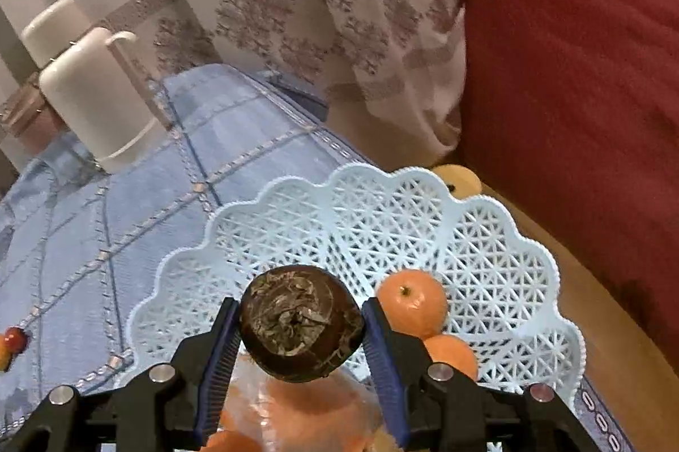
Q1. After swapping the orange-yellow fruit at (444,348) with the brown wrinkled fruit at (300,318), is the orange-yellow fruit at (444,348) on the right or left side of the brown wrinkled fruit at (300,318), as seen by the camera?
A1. Left

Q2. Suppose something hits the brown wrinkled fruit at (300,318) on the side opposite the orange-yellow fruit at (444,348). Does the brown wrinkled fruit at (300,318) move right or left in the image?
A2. Right

